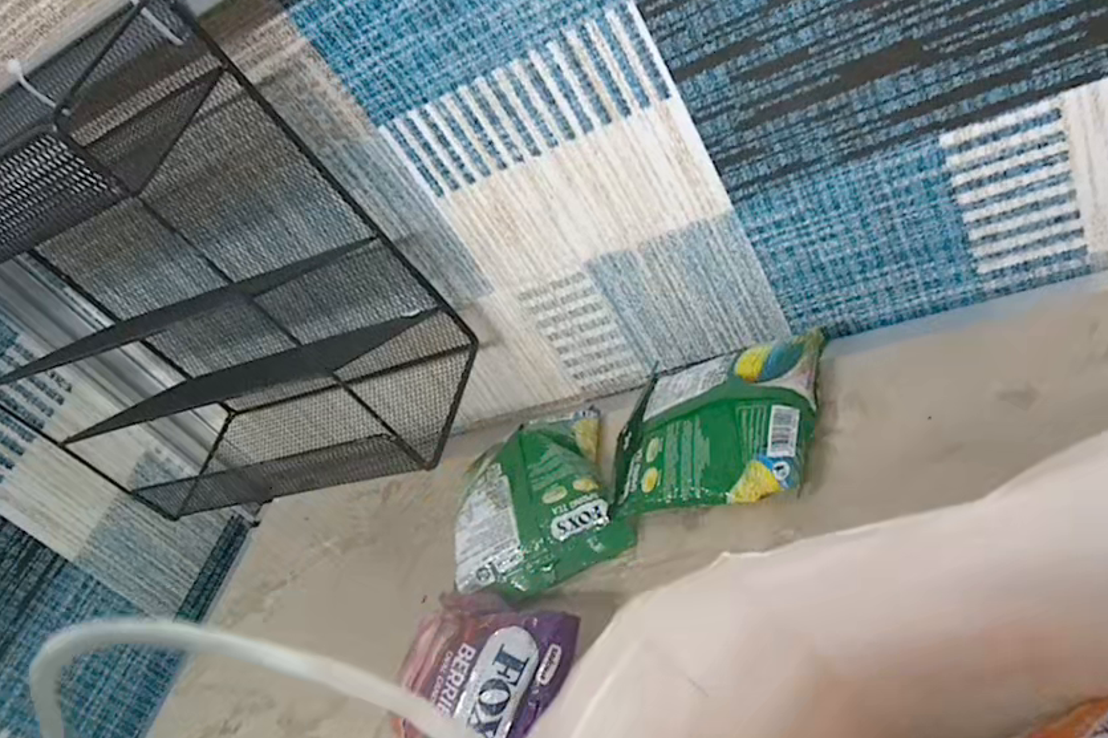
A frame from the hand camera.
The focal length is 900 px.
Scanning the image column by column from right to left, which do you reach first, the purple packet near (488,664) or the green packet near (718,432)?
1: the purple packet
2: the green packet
2: the green packet
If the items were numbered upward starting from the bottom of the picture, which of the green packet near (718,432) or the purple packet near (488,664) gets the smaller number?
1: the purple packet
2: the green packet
1: the purple packet
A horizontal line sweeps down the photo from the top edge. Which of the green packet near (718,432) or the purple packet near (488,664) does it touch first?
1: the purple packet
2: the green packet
2: the green packet
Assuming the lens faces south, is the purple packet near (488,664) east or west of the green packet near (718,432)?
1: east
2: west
1: east
